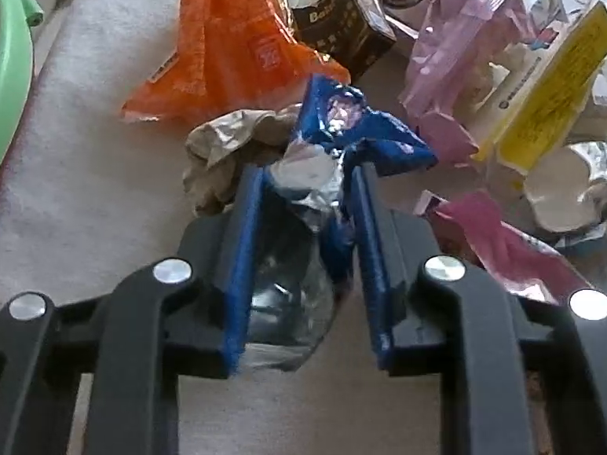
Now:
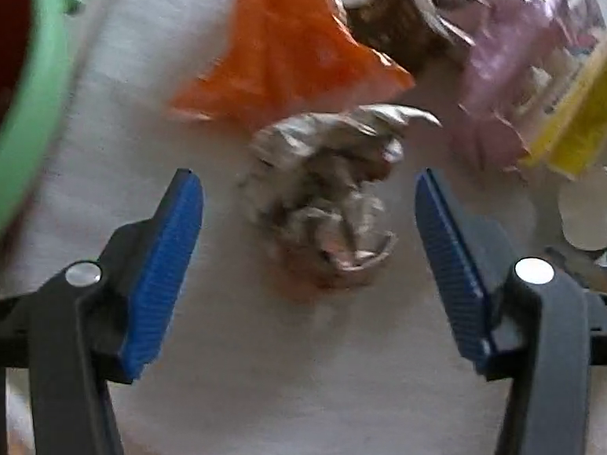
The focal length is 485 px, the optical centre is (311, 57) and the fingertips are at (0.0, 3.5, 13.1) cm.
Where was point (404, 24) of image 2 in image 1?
[348, 23]
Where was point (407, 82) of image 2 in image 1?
[345, 79]
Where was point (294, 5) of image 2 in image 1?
[237, 9]
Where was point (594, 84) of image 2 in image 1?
[547, 77]
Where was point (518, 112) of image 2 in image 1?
[473, 108]
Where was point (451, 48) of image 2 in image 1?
[396, 45]
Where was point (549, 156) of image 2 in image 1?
[498, 151]
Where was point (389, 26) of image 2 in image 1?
[336, 26]
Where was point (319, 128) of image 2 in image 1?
[246, 122]
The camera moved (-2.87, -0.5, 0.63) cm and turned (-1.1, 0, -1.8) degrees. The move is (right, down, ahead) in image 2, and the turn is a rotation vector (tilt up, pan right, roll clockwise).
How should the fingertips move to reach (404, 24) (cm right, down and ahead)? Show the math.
Match in image 1: (348, 23)
Lens distortion: small
With the camera's turn undone = (348, 23) rotated by (1.1, 0, 1.8) degrees = (349, 15)
Parallax in x = 349 - 404 = -55 px
Pixels from centre = 349 - 311 = 38 px
Depth = (focal length × move right - pixels from centre × move ahead) / parallax = (485 × (-2.87) - 38 × 0.63) / (-55) = (-1391.95 - 23.94) / (-55) = -1415.89 / (-55) = 25.7 cm
Right of the camera = (x - centre x) × depth / focal length = (404 - 311) × 25.7 / 485 = 4.9 cm
Down from the camera = (y - centre y) × depth / focal length = (24 - 57) × 25.7 / 485 = -1.7 cm
From the fingertips = (right, down, depth) - fingertips = (4.9, -1.7, 25.7) - (0.0, 3.5, 13.1) = (4.9, -5.2, 12.6) cm
Between the fingers? no
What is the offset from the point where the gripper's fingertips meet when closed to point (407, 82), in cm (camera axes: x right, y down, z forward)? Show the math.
Match in image 1: (345, 79)
Lens distortion: small
With the camera's turn undone = (345, 79) rotated by (1.1, 0, 1.8) degrees = (344, 71)
Parallax in x = 344 - 407 = -63 px
Pixels from centre = 344 - 311 = 33 px
Depth = (focal length × move right - pixels from centre × move ahead) / parallax = (485 × (-2.87) - 33 × 0.63) / (-63) = (-1391.95 - 20.79) / (-63) = -1412.74 / (-63) = 22.4 cm
Right of the camera = (x - centre x) × depth / focal length = (407 - 311) × 22.4 / 485 = 4.4 cm
Down from the camera = (y - centre y) × depth / focal length = (82 - 57) × 22.4 / 485 = 1.2 cm
From the fingertips = (right, down, depth) - fingertips = (4.4, 1.2, 22.4) - (0.0, 3.5, 13.1) = (4.4, -2.3, 9.3) cm
Between the fingers? no
